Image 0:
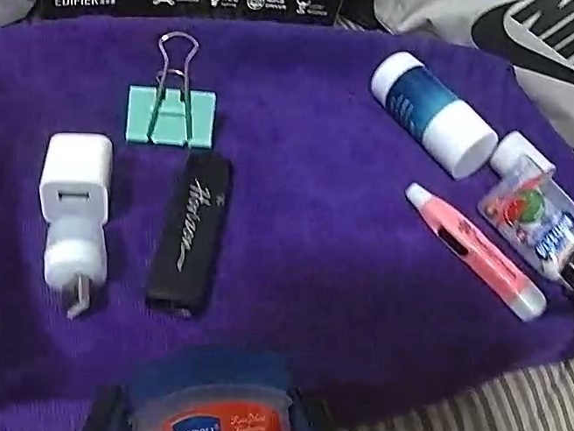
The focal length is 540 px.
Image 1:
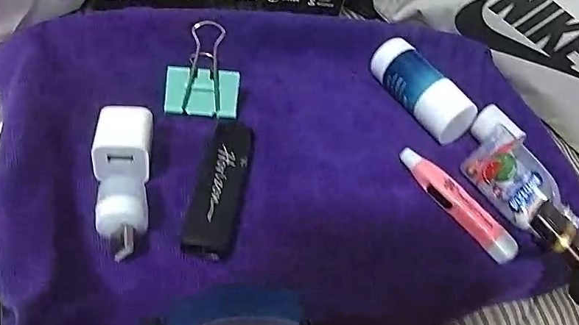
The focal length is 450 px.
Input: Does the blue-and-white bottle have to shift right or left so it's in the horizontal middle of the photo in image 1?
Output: left
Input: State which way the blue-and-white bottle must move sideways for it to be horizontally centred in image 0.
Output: left
